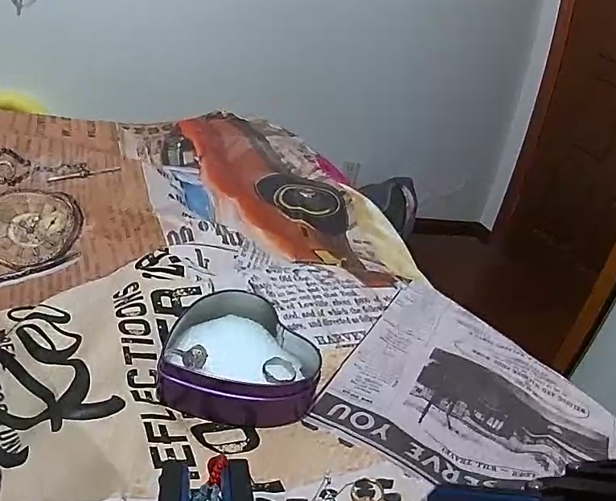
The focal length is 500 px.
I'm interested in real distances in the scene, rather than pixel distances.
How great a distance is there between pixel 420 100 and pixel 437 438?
1.757 metres

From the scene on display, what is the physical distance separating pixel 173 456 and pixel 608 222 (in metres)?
1.985

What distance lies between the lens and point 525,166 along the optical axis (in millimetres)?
2094

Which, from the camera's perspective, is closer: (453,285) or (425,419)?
(425,419)

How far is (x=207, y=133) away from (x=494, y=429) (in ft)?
2.310

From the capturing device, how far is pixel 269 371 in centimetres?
29.7

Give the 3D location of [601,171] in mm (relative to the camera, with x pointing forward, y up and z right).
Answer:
(1744, 374, 1197)

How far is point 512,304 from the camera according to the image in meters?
1.912

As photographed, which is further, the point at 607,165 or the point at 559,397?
the point at 607,165

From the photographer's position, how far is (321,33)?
155.3cm

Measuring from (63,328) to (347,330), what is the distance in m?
0.224

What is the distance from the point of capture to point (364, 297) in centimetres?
43.5

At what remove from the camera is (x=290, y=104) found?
1641 mm

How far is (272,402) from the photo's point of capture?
0.276m

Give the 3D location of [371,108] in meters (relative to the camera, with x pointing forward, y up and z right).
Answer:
(1.792, 0.530, 0.250)

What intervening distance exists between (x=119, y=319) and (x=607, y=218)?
195.2 centimetres

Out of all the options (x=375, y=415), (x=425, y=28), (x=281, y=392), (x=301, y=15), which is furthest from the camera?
(x=425, y=28)

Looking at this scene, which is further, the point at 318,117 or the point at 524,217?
the point at 524,217

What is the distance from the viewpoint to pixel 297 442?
0.275m

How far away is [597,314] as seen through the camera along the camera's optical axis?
3.782ft

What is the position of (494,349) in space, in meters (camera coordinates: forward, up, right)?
(0.406, -0.078, 0.166)

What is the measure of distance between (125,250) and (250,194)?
0.925 feet

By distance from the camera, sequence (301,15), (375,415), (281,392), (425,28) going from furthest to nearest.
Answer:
(425,28)
(301,15)
(375,415)
(281,392)
